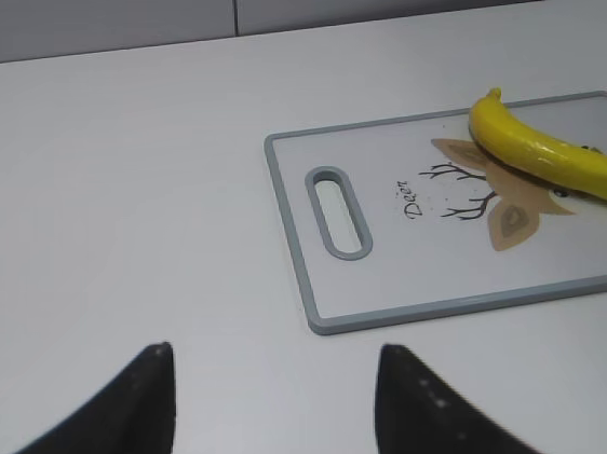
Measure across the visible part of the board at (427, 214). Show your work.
True span ≈ 24.5 cm
Edge pixels: (286, 236), (575, 193)
Span in pixels = √((575 − 286)² + (236 − 193)²) = 292 px
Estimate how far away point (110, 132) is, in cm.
52.9
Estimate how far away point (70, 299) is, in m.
0.400
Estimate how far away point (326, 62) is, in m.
0.604
